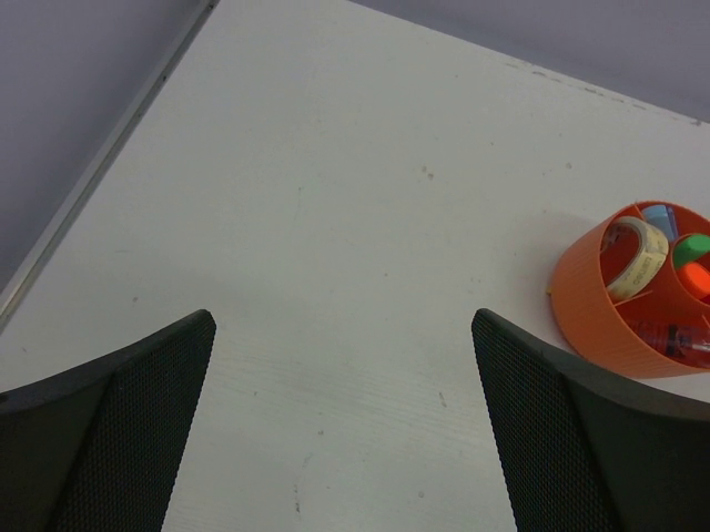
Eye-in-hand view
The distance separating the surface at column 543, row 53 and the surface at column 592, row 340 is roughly 43.2 cm.
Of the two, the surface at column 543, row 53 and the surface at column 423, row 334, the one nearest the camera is the surface at column 423, row 334.
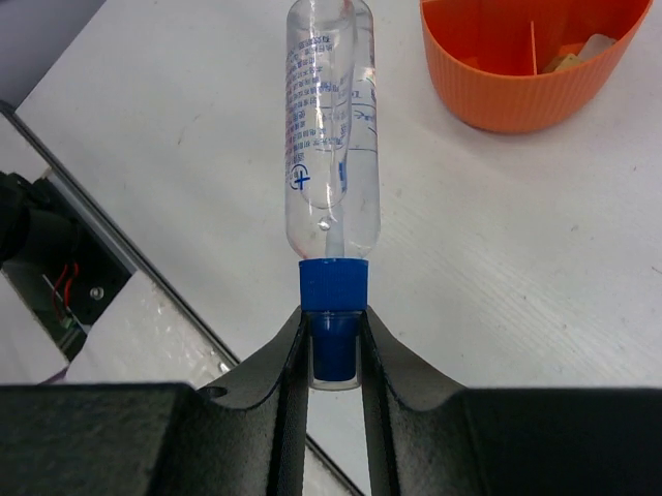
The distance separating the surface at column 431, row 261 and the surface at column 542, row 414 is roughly 31.5 cm.
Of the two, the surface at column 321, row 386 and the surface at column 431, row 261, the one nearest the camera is the surface at column 321, row 386.
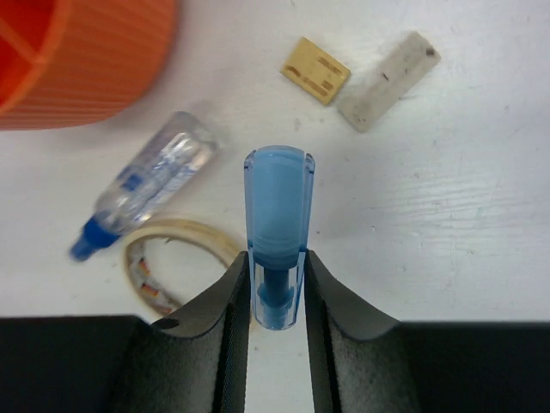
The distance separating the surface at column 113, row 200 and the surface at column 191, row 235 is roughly 5.5 cm.
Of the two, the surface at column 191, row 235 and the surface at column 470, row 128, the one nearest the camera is the surface at column 470, row 128.
